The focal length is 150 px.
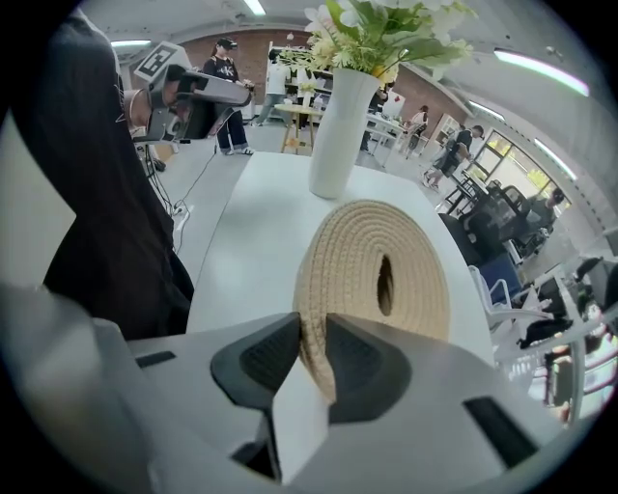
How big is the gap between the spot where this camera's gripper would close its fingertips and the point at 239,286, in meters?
0.117

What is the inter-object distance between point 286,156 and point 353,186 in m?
0.222

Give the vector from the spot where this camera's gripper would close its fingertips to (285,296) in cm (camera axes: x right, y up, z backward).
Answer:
(-3.1, -1.7, -7.9)

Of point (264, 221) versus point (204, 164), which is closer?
point (264, 221)

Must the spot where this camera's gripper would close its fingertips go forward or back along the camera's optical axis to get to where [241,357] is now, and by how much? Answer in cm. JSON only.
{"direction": "back", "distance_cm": 5.3}

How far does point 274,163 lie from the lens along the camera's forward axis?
0.364m

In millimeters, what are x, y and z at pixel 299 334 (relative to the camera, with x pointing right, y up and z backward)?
(-10, -68, -99)

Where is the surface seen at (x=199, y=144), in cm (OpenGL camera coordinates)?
(-213.5, 186.8, -198.3)

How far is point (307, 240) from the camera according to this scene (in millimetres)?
241

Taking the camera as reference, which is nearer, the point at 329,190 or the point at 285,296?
the point at 285,296

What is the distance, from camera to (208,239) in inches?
41.80

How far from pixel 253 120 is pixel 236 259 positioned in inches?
154.33

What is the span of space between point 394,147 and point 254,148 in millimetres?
2468

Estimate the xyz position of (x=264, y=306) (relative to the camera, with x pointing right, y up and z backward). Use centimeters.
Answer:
(-6.3, -8.0, -17.2)

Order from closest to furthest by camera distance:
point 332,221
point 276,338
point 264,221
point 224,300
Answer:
point 276,338, point 332,221, point 224,300, point 264,221

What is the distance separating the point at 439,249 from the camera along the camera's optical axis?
0.303 m

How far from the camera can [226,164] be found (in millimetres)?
1695

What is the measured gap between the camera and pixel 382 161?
2.616 metres

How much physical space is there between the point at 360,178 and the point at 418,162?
4.822 m

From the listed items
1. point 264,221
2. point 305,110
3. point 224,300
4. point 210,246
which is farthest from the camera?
point 305,110

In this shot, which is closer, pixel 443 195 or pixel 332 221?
pixel 332 221

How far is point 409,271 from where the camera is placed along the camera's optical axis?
0.137 m

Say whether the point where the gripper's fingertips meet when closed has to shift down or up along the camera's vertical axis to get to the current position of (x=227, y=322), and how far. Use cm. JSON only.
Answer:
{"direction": "down", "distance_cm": 4.4}

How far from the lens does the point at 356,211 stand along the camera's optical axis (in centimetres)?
13.8

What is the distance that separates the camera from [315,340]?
97mm

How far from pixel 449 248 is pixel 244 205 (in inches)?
20.34

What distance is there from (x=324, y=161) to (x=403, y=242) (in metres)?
0.200
